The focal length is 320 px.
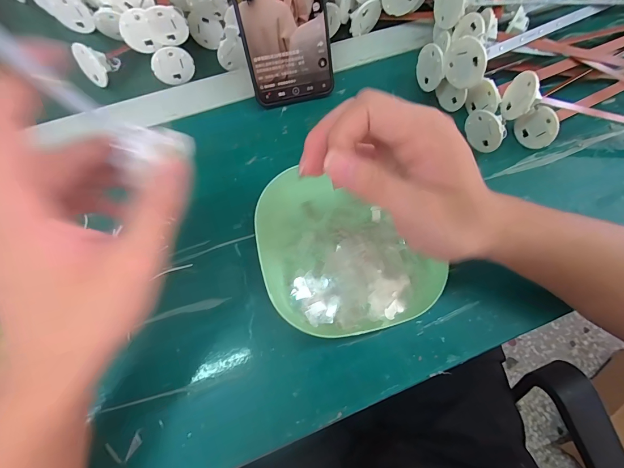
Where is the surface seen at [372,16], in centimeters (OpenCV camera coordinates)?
(6.5, -23.2, 34.6)

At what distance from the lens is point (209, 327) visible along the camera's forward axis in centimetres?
25.6

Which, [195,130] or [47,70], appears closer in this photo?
[47,70]

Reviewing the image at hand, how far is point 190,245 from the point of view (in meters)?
0.272

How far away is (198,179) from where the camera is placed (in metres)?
0.293

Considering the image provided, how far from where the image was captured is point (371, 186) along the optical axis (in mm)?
169

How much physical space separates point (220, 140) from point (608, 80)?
0.397m

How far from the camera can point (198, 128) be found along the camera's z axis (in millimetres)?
314

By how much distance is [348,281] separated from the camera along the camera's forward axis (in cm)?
26.2

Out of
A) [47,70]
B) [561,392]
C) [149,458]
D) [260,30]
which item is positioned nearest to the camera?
[47,70]

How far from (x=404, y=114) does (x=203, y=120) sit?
22.5 cm

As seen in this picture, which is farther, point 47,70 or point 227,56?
point 227,56

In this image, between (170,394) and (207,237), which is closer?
(170,394)

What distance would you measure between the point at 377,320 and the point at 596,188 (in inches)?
9.74

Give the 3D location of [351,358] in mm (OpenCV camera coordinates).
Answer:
(32, 100, 251)

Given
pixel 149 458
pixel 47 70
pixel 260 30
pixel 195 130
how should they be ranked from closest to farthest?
pixel 47 70 → pixel 149 458 → pixel 260 30 → pixel 195 130

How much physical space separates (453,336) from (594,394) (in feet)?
0.941

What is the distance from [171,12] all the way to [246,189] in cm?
17.0

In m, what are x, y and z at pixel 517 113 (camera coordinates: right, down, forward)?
(0.179, -0.105, 0.275)

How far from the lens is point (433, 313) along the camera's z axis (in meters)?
0.260

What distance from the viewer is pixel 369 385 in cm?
24.3

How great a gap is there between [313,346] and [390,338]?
6.3cm

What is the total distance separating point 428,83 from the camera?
30.4 centimetres
